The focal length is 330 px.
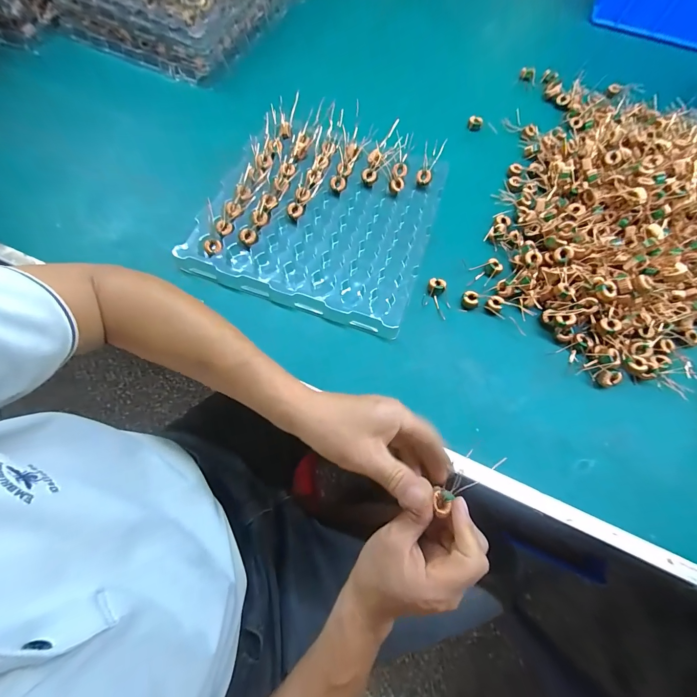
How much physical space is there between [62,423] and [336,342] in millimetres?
269

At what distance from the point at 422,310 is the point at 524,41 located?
1.25 metres

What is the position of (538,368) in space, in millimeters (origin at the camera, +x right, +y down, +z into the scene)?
(228, 24, 392)

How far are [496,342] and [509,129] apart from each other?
0.38 m

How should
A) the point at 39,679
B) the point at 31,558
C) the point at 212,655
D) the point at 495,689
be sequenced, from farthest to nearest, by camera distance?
the point at 495,689, the point at 212,655, the point at 31,558, the point at 39,679

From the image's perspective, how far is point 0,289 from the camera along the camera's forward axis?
0.23 metres

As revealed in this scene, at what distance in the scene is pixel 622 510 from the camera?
335mm

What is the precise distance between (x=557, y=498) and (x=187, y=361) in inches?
15.41

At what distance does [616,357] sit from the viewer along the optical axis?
1.217 feet

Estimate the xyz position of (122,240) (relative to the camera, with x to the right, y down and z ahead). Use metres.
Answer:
(-0.294, -0.141, 0.427)

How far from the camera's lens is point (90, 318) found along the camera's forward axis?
0.971 ft

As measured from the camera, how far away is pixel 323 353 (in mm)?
408

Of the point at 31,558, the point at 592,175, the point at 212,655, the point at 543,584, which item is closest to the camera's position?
the point at 31,558

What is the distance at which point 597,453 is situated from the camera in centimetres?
35.9

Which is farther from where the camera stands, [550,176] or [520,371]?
[550,176]

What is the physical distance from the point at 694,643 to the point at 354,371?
3.435 ft

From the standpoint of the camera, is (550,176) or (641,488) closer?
(641,488)

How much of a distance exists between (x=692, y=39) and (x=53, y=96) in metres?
1.15

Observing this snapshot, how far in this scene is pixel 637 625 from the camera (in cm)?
77.9

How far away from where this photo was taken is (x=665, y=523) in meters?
0.34

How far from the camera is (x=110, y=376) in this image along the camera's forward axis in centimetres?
105.6

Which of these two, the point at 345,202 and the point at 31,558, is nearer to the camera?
the point at 31,558

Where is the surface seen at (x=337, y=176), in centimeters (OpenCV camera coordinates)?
(-1.5, -24.1, 45.9)
